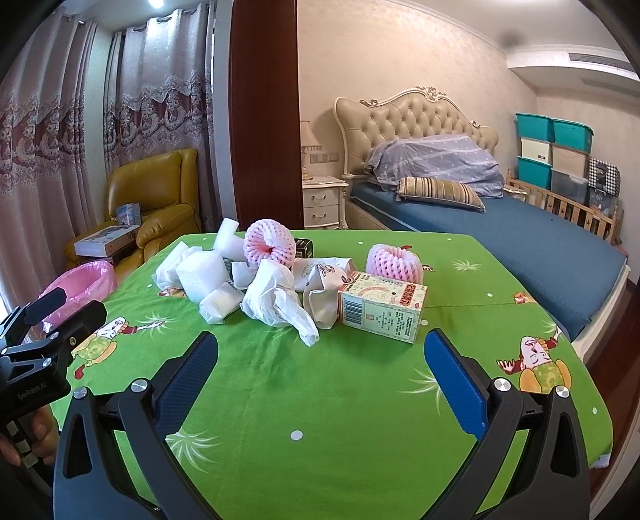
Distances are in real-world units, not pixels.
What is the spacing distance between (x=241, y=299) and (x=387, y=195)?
1491mm

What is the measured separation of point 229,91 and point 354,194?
1.429m

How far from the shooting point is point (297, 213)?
99.6 centimetres

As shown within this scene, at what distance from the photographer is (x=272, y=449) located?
0.161 meters

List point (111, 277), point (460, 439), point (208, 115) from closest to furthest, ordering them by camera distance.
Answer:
point (460, 439), point (111, 277), point (208, 115)

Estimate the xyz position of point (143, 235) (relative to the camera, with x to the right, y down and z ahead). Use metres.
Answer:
(-0.928, -0.146, 1.028)

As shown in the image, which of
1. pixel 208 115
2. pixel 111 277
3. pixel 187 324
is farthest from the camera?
pixel 208 115

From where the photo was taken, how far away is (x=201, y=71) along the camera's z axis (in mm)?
1311

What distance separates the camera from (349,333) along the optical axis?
287mm

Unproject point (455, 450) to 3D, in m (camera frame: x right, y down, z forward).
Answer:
(0.113, 0.159, 0.141)

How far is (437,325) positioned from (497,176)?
86.60 inches

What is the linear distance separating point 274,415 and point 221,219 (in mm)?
1921

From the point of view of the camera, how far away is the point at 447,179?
5.410ft

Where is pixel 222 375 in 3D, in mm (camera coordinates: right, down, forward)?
(-107, 120, 230)

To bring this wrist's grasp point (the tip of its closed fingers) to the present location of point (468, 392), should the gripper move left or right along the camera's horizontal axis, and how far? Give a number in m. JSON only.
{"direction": "right", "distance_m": 0.050}

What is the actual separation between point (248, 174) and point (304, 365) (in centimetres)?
82.8

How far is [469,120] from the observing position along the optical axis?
2.107m

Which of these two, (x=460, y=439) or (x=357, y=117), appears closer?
(x=460, y=439)

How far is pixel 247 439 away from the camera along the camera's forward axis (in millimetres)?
167

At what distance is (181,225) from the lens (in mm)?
1283

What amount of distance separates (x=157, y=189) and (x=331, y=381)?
181.4 centimetres

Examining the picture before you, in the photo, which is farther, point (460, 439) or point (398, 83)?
point (398, 83)

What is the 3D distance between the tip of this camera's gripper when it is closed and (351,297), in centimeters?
14.9

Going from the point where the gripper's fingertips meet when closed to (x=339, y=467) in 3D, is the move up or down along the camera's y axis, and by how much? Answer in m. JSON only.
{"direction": "down", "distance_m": 0.124}

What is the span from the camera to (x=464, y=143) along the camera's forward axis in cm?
171.0

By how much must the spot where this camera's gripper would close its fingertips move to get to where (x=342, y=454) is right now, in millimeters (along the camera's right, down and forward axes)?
(15, 118, 27)
